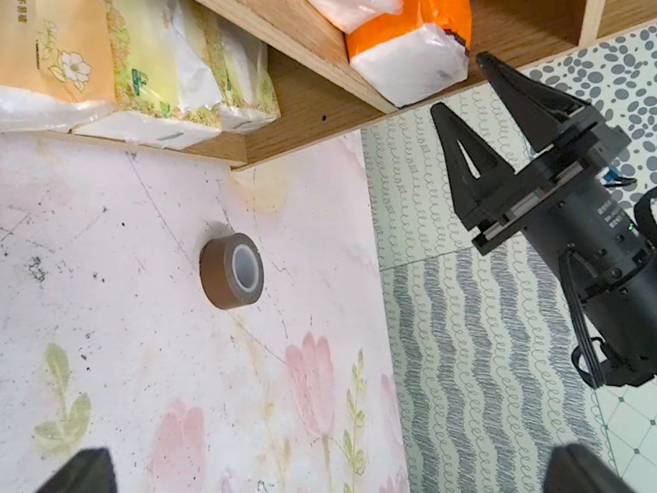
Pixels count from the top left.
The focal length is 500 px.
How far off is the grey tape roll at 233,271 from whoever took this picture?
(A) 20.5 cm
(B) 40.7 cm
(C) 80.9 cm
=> B
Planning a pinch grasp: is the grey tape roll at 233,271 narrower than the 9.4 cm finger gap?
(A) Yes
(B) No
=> A
